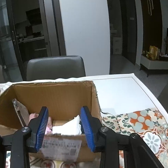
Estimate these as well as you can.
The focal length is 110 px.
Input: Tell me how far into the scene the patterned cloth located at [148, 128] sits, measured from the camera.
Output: ~283 millimetres.
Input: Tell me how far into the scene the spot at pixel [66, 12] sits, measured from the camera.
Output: ~1041 millimetres.
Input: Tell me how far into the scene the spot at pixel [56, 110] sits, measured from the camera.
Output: ~295 millimetres.
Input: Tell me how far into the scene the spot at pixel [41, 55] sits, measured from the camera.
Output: ~3074 millimetres.
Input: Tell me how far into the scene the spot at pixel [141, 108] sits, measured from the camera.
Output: ~365 millimetres.
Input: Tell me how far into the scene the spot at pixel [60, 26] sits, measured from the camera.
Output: ~1127 millimetres.
